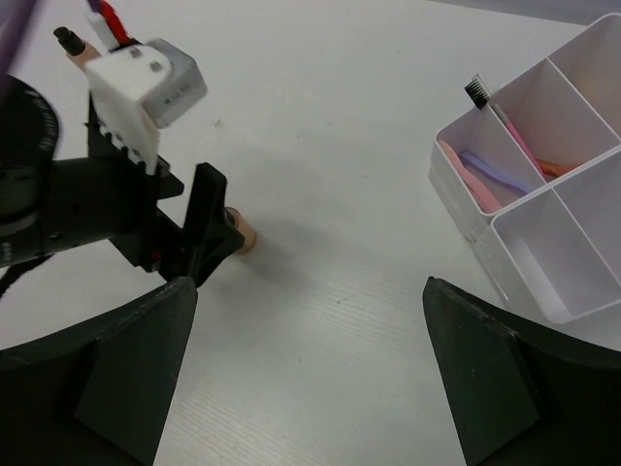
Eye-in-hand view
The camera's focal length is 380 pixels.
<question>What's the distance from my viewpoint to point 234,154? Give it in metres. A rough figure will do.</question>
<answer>around 0.47 m</answer>
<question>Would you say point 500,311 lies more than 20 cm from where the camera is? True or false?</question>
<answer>false</answer>
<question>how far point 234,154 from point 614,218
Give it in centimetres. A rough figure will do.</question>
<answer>around 38 cm</answer>
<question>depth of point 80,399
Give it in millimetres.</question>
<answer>around 77 mm</answer>
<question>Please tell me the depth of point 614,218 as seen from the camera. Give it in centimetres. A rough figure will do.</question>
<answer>around 31 cm</answer>
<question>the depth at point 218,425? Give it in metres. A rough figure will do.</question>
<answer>around 0.36 m</answer>
